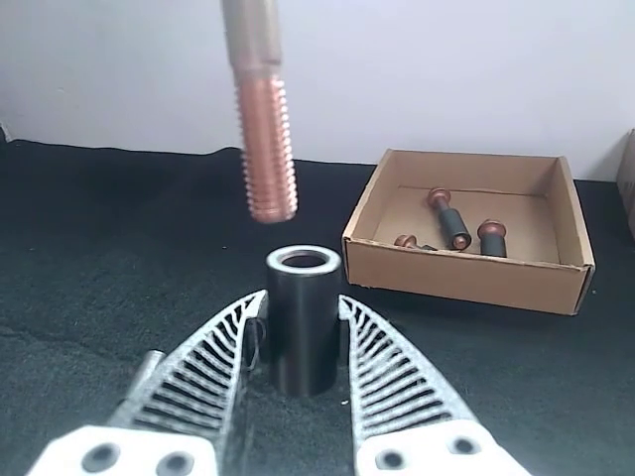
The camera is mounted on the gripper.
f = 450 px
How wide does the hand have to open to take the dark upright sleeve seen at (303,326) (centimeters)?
1.9 cm
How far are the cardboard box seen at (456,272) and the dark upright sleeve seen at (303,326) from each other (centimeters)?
19.5 cm
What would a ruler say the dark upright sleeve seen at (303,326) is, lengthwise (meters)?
0.041 m
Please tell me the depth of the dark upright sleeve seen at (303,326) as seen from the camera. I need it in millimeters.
116 mm
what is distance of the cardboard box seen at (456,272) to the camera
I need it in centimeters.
28.7 cm
